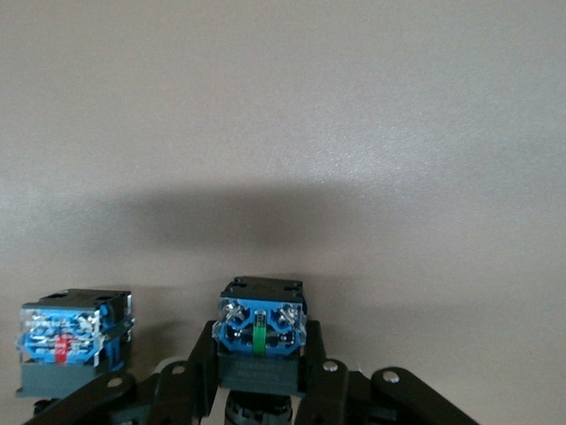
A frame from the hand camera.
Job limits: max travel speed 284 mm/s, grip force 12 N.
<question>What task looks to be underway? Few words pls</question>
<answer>Gripping a small component</answer>
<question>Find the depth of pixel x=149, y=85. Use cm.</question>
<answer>16.5 centimetres</answer>
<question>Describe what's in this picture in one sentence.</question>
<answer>Two clear-and-blue blocks with black tops, one with a red mark and one with a green mark, sit near black gripper jaws at the bottom of the frame, over a plain grey surface.</answer>
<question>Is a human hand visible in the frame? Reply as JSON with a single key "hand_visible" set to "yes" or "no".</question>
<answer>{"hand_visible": "no"}</answer>
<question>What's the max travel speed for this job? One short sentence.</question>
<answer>The max travel speed is 284 mm/s.</answer>
